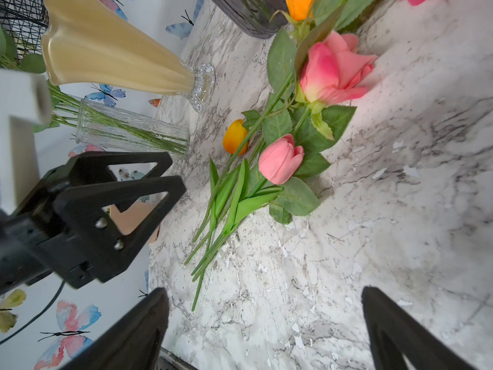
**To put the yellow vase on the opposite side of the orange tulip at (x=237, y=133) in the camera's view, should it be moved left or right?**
Right.

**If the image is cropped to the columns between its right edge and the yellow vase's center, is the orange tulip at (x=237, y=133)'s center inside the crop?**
Yes.

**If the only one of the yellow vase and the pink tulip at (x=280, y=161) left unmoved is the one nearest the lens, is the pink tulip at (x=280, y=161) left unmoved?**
Yes.

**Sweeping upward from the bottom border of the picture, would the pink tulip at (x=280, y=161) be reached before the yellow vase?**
Yes.

